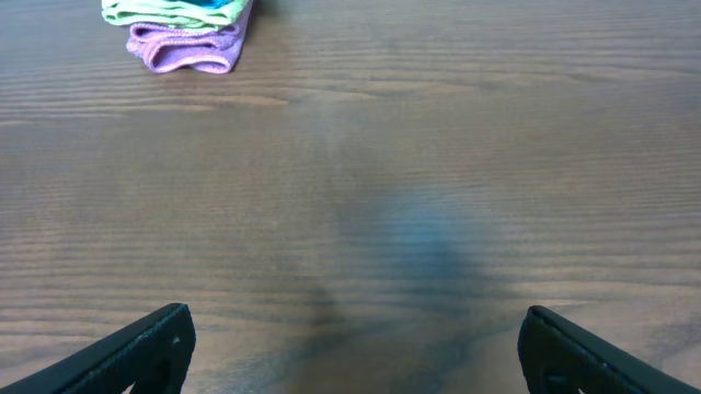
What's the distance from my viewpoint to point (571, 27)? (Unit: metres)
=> Point (571, 27) sits about 0.344 metres away.
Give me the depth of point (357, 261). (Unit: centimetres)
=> 21.4 centimetres.
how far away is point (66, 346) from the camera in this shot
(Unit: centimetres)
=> Maybe 19.1 centimetres.
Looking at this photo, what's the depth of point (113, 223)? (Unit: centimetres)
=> 23.5 centimetres or so.
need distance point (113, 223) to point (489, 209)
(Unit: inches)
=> Best guess: 9.8 inches.
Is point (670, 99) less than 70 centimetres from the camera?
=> yes
